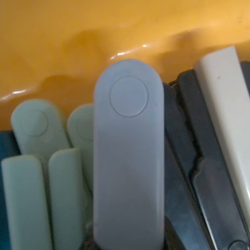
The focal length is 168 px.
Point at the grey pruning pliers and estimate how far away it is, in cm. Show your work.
Pixel: (127, 151)
Opposite edges: (93, 170), (164, 170)
Size in the image = 164 - 93 = 71 px
Physical size: about 3.0 cm
Distance from the camera = focal length * physical size / size in the image = 168 * 3.0 / 71 = 7.1 cm
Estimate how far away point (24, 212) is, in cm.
8.3
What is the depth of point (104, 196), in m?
0.07
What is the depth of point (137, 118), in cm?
6.9
